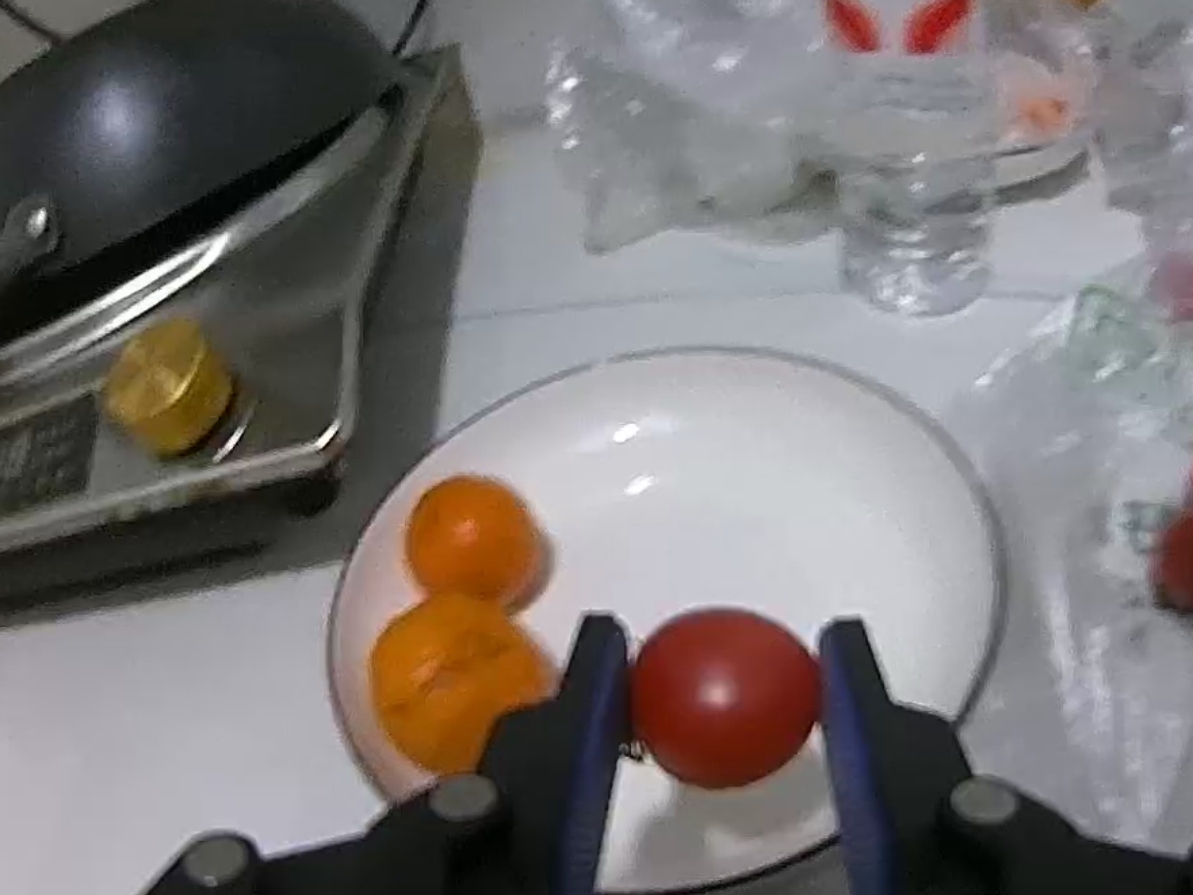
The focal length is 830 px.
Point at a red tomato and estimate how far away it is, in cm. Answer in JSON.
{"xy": [725, 696], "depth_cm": 10.7}
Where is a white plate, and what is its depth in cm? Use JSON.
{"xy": [763, 482], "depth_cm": 25.4}
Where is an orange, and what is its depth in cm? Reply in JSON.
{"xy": [454, 665], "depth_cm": 17.3}
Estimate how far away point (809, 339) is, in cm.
32.6
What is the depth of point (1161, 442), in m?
0.25
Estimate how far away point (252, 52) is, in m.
0.33
